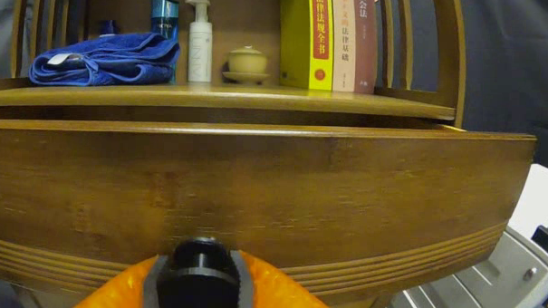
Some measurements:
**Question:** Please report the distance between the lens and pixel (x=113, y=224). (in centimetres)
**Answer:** About 12.9 centimetres.

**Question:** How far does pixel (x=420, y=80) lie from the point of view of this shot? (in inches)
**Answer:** About 40.3 inches.

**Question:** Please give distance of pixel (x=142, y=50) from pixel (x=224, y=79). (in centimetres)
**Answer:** They're about 22.4 centimetres apart.

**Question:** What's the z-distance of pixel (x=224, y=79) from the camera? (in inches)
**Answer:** 21.8 inches, roughly.

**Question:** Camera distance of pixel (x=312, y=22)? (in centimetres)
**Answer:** I'd say 42.3 centimetres.

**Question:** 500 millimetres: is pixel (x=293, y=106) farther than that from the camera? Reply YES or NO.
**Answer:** NO.

